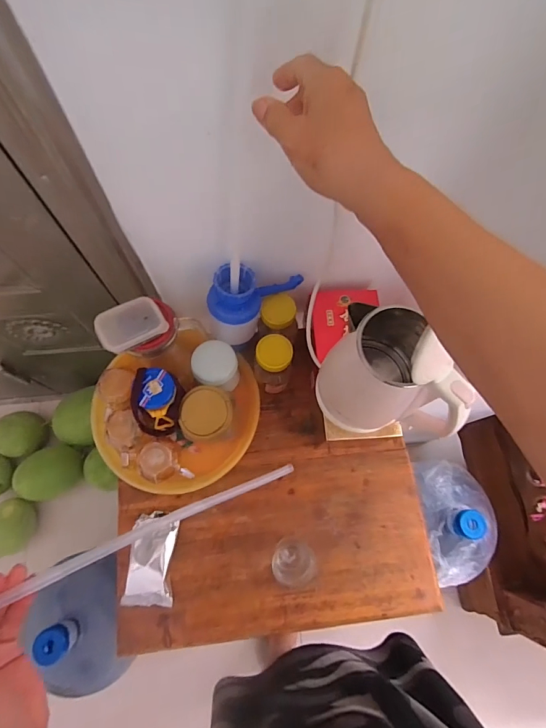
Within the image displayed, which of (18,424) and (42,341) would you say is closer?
(42,341)

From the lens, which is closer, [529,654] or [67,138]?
[67,138]

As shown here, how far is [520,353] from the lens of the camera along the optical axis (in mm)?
219

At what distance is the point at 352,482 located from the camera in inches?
28.86

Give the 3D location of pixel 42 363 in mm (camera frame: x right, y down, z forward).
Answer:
(-643, -3, 1055)

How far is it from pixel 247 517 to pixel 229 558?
0.07 m

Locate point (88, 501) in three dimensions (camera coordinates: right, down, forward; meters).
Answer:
(-0.551, 0.410, 1.127)

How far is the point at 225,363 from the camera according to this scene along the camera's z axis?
684mm

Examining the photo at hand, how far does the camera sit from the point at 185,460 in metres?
0.72

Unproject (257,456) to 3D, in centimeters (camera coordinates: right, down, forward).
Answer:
(-3.0, 18.1, 74.0)

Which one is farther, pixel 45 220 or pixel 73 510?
pixel 73 510

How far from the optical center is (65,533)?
3.549 ft

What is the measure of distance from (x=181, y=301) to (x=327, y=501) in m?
0.47

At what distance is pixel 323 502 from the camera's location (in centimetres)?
72.8

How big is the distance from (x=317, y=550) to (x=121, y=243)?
0.62 meters

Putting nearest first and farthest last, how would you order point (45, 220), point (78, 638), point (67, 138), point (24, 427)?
1. point (67, 138)
2. point (45, 220)
3. point (78, 638)
4. point (24, 427)

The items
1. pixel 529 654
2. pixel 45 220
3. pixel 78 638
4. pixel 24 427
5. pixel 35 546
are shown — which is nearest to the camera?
pixel 45 220

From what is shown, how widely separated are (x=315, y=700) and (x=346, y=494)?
12.28 inches

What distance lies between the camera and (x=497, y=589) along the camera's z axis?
93.8 centimetres

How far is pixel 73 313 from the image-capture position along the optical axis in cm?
79.0

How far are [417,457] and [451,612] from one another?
43.2cm

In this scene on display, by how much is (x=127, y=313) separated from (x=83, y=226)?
12.7 cm

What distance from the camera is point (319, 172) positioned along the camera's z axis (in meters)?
0.27
